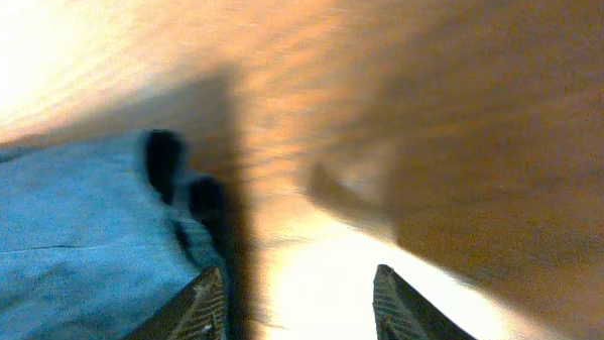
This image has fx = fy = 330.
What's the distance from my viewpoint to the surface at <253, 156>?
133 millimetres or so.
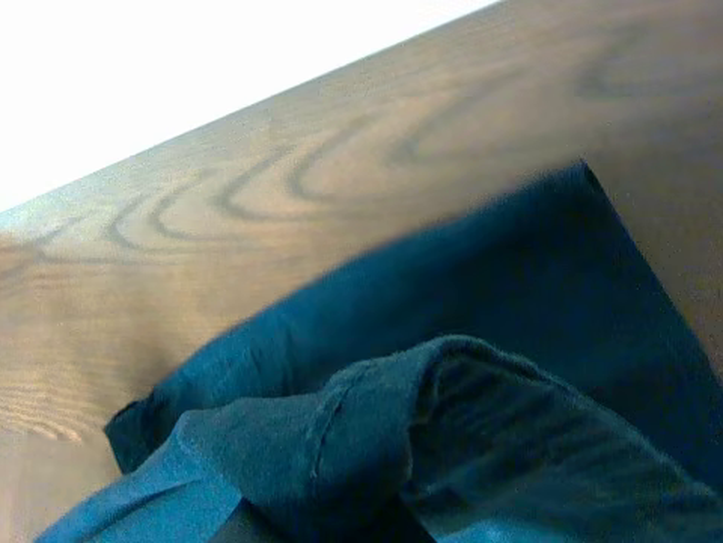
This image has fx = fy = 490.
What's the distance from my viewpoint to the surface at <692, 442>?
257 millimetres or so.
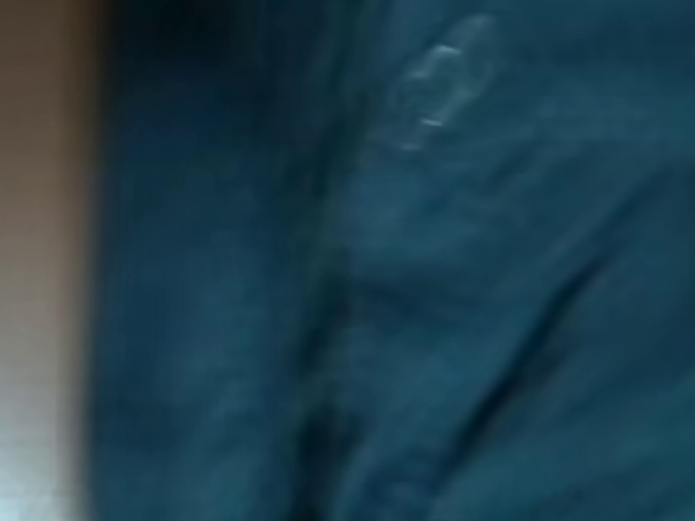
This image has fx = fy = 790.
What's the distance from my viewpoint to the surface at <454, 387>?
200 millimetres or so.
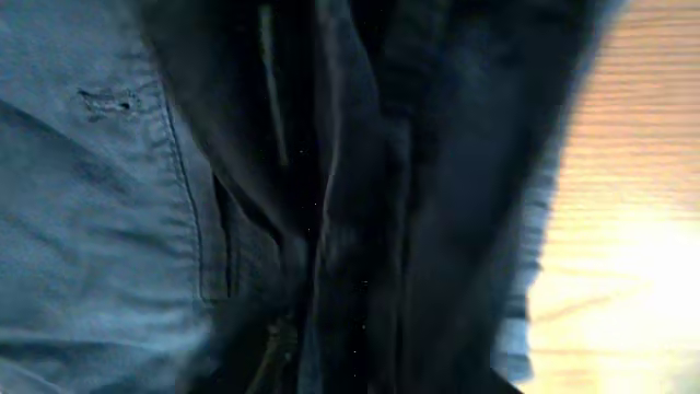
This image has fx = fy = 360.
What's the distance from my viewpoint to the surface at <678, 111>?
174 millimetres or so.
